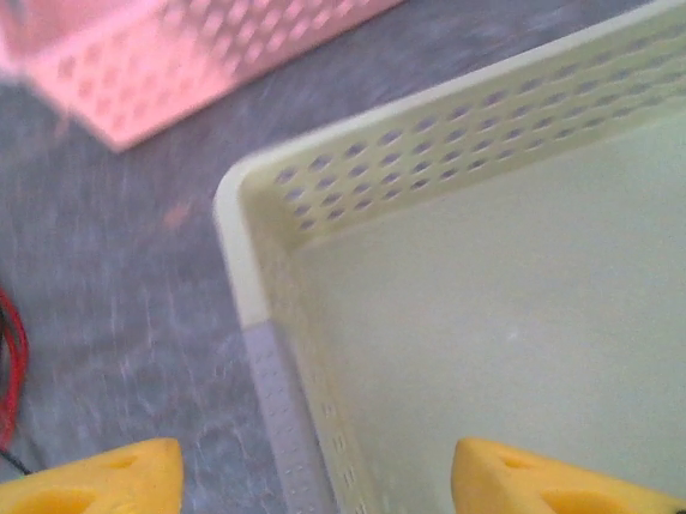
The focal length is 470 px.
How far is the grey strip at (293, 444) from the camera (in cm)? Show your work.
Real size ≈ 1.5 cm
Opposite edges: (273, 450), (317, 438)
Size in the image = √((317 − 273)² + (450 − 438)²) = 46 px
Depth = focal length × real size / size in the image = 470 × 1.5 / 46 = 15.3 cm
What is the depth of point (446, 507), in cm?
21.3
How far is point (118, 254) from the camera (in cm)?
27.6
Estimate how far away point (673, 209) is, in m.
0.232
